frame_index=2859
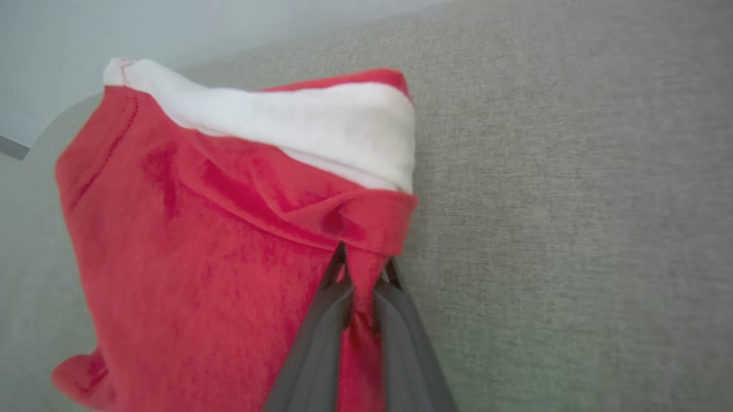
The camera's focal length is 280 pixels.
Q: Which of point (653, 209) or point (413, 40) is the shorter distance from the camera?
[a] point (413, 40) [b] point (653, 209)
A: [b]
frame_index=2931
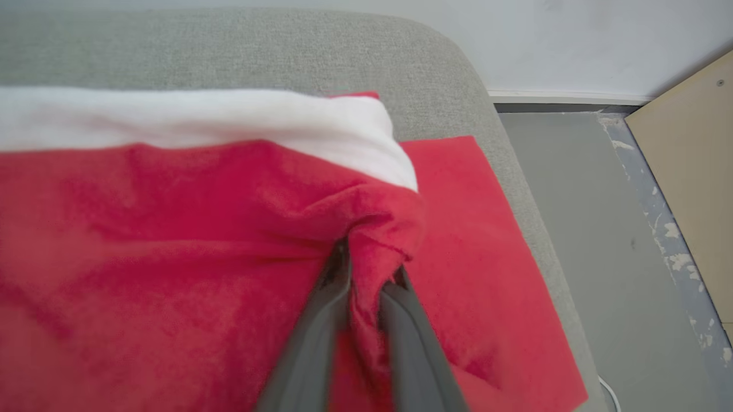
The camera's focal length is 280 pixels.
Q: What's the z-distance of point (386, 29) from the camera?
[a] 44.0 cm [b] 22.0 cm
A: [b]
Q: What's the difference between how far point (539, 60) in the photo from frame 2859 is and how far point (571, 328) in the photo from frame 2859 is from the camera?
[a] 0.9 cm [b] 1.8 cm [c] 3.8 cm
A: [c]
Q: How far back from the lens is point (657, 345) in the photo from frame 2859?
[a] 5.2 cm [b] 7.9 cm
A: [b]
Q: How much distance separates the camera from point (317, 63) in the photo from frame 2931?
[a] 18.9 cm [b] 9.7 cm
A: [a]
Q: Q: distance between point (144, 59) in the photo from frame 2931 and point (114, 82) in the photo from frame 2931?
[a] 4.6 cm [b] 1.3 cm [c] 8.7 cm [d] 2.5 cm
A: [d]
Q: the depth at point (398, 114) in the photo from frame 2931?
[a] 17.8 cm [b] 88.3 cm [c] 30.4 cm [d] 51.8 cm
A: [a]
